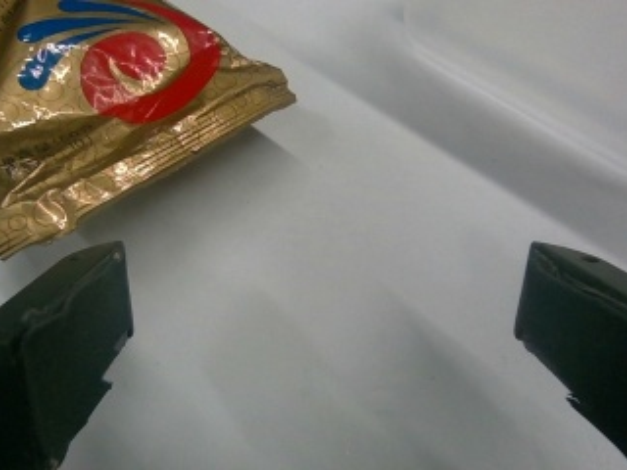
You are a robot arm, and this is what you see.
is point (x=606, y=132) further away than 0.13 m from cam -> Yes.
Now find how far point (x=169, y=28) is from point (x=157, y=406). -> Roughly 0.114 m.
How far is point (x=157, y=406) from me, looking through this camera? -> Roughly 0.112 m.
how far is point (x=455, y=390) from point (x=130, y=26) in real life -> Roughly 0.145 m.
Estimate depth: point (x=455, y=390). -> Roughly 0.120 m.
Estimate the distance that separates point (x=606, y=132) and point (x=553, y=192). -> Roughly 0.041 m.
